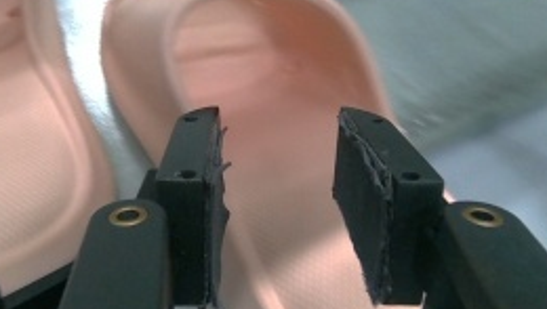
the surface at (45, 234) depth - 6.1 inches
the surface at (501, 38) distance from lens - 12.0 inches
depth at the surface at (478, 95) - 10.5 inches
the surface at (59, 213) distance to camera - 6.4 inches
